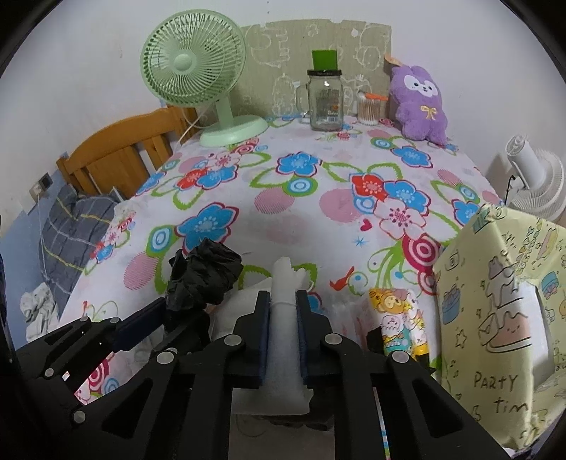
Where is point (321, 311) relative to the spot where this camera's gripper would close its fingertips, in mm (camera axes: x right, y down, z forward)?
(33, 22, 47)

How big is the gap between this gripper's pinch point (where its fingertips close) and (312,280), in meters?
0.074

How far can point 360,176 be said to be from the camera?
0.976 ft

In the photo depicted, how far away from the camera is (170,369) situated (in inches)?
2.26

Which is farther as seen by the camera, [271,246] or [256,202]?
[256,202]

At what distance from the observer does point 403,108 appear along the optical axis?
0.363 m

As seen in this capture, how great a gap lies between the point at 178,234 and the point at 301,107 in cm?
47.4

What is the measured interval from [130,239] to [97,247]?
0.285 feet

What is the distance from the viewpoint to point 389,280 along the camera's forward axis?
7.28 inches

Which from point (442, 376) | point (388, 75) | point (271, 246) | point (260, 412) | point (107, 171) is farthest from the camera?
point (107, 171)

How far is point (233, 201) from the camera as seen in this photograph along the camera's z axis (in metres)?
0.292

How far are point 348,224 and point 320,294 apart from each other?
0.093 meters

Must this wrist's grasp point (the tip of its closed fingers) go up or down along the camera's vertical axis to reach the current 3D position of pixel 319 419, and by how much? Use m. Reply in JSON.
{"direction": "down", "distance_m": 0.057}

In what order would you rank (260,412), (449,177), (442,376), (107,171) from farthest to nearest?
(107,171), (449,177), (442,376), (260,412)

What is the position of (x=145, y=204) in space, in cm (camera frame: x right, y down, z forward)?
(-24.1, -6.8, 32.8)

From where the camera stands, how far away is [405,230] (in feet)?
0.727

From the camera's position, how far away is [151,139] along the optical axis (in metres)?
0.586

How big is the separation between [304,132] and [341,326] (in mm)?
406

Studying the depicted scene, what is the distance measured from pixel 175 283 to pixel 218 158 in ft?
1.087

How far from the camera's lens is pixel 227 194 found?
305mm

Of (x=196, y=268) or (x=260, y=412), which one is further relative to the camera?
(x=196, y=268)

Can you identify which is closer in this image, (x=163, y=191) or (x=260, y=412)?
(x=260, y=412)

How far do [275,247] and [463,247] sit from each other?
7.01 inches

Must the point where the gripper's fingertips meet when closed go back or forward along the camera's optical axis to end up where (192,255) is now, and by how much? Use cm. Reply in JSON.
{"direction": "forward", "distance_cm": 2.2}

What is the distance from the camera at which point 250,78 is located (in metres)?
0.458

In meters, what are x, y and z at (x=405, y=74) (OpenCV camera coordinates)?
(0.293, -0.395, 0.332)

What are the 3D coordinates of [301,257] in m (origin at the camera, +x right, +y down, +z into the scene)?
(0.021, 0.015, 0.216)
